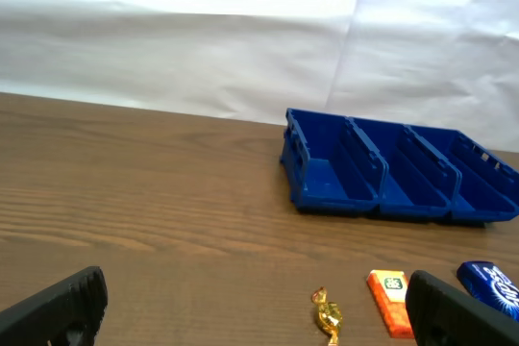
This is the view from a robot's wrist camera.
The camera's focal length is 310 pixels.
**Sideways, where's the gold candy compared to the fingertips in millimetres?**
65 right

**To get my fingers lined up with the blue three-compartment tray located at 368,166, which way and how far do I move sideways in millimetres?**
143 right

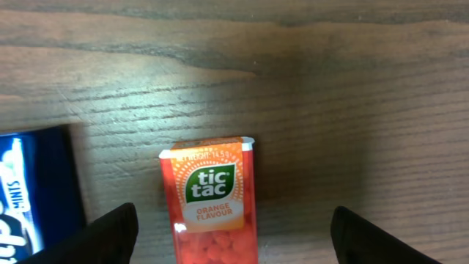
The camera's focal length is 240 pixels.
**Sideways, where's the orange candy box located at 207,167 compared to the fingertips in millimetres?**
10 left

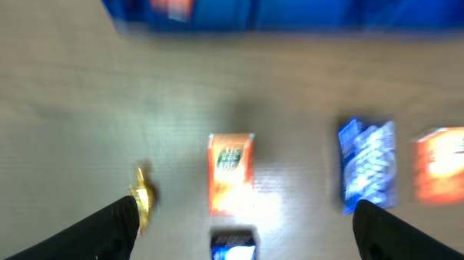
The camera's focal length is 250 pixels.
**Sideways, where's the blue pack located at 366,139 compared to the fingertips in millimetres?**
107 right

